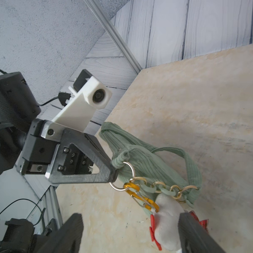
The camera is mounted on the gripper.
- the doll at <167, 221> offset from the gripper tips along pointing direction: 29 millimetres.
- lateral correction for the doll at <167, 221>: Right.
